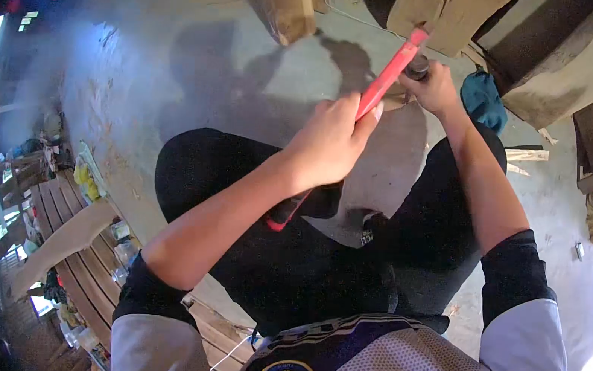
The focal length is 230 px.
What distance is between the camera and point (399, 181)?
59.8 cm

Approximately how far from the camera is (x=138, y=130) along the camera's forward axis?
3.158 feet

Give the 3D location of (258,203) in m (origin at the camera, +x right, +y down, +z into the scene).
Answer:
(-0.040, 0.018, 0.239)

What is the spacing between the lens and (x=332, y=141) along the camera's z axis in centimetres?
21.8

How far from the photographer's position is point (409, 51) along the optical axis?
0.678 ft

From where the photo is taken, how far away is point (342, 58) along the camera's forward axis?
603 millimetres

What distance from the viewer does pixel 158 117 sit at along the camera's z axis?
883 millimetres

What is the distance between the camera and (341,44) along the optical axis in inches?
23.14

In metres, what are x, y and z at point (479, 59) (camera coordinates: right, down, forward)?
(0.519, -0.365, 0.439)

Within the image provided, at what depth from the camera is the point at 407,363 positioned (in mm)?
143

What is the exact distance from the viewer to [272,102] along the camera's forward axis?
0.696 meters

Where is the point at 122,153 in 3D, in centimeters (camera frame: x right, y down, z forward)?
(-103.3, -17.2, 107.1)
